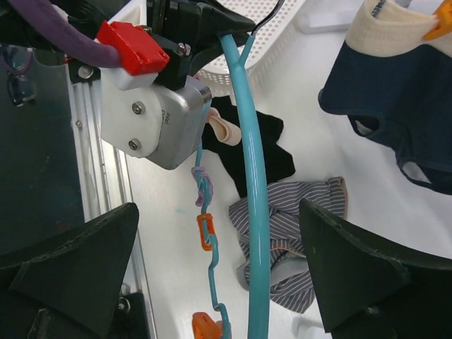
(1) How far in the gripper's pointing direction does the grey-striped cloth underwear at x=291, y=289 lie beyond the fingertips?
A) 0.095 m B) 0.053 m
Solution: B)
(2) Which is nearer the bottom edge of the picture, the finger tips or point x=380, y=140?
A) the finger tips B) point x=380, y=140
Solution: A)
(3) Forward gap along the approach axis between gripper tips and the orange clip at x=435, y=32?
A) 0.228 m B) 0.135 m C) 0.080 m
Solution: B)
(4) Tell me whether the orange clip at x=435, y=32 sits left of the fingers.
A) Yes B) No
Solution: B)
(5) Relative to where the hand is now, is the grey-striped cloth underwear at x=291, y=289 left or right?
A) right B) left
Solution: A)
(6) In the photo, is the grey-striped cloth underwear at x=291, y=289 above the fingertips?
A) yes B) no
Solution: B)
